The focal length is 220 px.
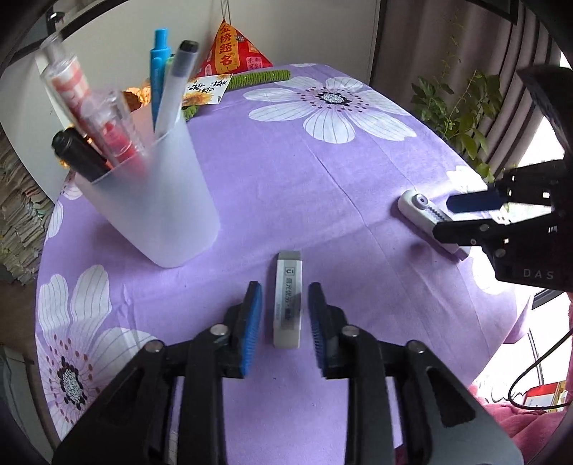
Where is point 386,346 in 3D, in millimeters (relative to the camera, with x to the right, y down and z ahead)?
(40, 46, 74)

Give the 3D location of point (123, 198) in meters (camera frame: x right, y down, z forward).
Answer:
(-0.080, -0.017, 0.084)

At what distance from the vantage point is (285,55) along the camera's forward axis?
0.530 m

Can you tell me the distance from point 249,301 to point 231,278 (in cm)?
4.5

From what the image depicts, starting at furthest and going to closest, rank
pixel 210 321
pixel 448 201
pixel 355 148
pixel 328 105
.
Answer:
pixel 328 105 → pixel 355 148 → pixel 448 201 → pixel 210 321

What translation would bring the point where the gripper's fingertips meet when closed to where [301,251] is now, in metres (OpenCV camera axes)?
(0.010, -0.022, 0.024)

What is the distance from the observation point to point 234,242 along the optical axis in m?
0.159

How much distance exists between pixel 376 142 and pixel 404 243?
0.443ft

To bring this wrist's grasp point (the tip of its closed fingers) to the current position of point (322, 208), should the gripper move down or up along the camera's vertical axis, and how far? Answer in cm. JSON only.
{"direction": "up", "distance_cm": 5.5}

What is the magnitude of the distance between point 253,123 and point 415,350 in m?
0.274

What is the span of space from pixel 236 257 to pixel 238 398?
96 mm

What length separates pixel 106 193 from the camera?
76 mm

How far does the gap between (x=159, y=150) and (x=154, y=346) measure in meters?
0.084

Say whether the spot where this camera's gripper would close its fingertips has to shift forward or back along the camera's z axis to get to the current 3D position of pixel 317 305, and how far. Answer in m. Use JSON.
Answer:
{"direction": "back", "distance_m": 0.029}

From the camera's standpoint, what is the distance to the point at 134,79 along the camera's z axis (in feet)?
1.258

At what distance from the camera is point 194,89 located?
0.268m

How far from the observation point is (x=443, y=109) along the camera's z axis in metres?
0.365

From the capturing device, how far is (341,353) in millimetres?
72

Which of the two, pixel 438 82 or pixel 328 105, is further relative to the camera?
pixel 438 82

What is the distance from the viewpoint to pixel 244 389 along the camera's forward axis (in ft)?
0.347

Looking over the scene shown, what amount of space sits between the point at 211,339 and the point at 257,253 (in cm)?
8.5

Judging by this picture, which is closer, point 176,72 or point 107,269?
point 176,72

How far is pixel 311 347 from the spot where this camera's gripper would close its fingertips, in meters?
0.039

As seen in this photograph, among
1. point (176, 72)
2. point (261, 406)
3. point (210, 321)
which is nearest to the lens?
point (176, 72)

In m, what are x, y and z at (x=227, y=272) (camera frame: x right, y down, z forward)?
(-0.041, 0.027, 0.146)

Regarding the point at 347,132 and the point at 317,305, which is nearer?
the point at 317,305

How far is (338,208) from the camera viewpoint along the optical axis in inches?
6.86
